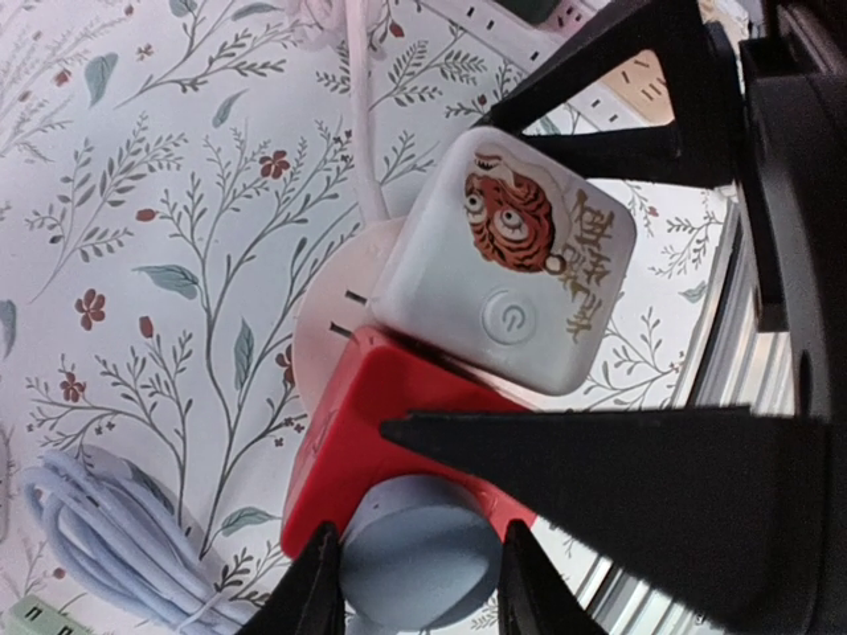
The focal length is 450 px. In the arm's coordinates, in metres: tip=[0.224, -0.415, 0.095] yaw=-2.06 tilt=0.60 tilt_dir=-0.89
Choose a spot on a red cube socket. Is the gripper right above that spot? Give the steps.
Red cube socket: pixel (380, 382)
Where the gripper would land: (420, 544)
Gap right in the image ≈ -0.009 m
Gap up in the image ≈ 0.037 m
Image right, in the arm's axes = (cos(yaw), sin(yaw)) = (cos(-2.06), sin(-2.06)) = (-0.470, -0.883)
Image up, in the arm's axes = (-sin(yaw), cos(yaw)) = (0.883, -0.470)
Move = gap right × image right + gap up × image up = -0.009 × (-0.470, -0.883) + 0.037 × (0.883, -0.470) = (0.037, -0.009) m
New position = tip + move = (0.224, -0.415) + (0.037, -0.009) = (0.261, -0.424) m
Distance to move = √(0.037² + (-0.009)²) = 0.038 m
Lined up (within 0.02 m)? 0.038 ≥ 0.02, so no
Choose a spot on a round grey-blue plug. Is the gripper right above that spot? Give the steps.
Round grey-blue plug: pixel (421, 552)
Where the gripper would land: (420, 544)
Gap right in the image ≈ -0.003 m
Gap up in the image ≈ 0.003 m
Image right, in the arm's axes = (cos(yaw), sin(yaw)) = (cos(-2.06), sin(-2.06)) = (-0.470, -0.883)
Image up, in the arm's axes = (-sin(yaw), cos(yaw)) = (0.883, -0.470)
Move = gap right × image right + gap up × image up = -0.003 × (-0.470, -0.883) + 0.003 × (0.883, -0.470) = (0.004, 0.001) m
New position = tip + move = (0.224, -0.415) + (0.004, 0.001) = (0.228, -0.414) m
Distance to move = √(0.004² + 0.001²) = 0.004 m
Lined up (within 0.02 m)? 0.004 < 0.02, so yes
